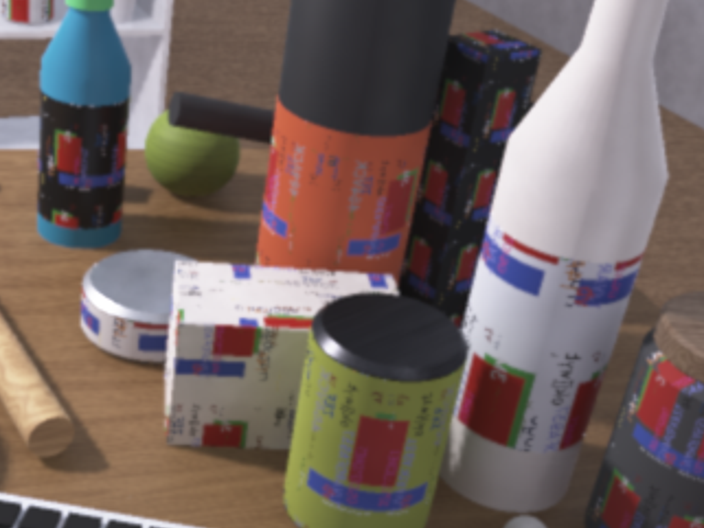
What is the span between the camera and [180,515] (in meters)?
0.566

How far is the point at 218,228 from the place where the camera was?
0.847 metres

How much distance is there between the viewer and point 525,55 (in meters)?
0.670

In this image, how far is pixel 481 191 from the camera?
0.701 m

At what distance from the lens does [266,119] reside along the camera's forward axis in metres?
0.746

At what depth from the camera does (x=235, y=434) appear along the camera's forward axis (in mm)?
616

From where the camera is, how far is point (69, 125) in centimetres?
74.6

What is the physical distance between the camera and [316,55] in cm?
61.5
